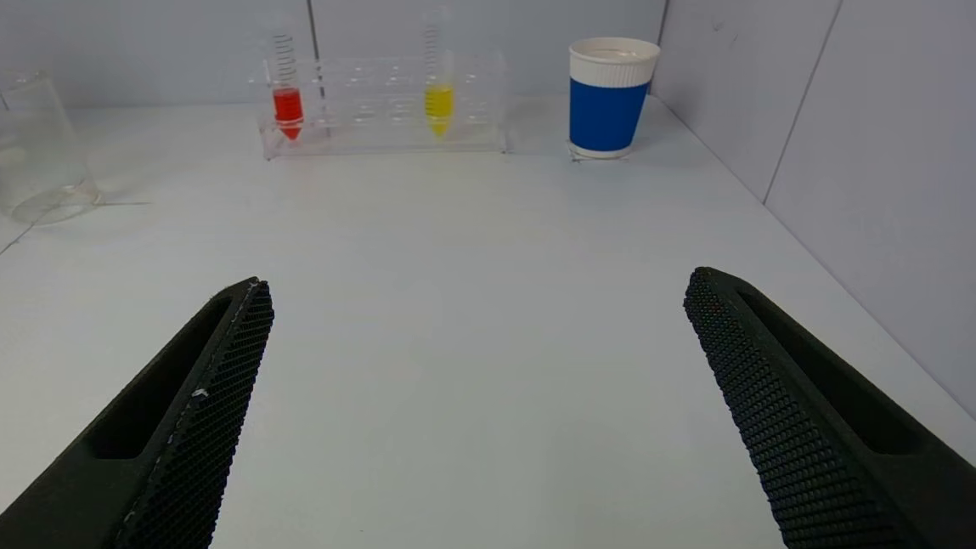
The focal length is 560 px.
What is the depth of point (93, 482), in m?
0.072
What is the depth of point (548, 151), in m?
0.541
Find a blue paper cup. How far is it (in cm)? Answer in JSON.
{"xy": [612, 65], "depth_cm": 45.7}
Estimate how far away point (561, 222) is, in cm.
43.3
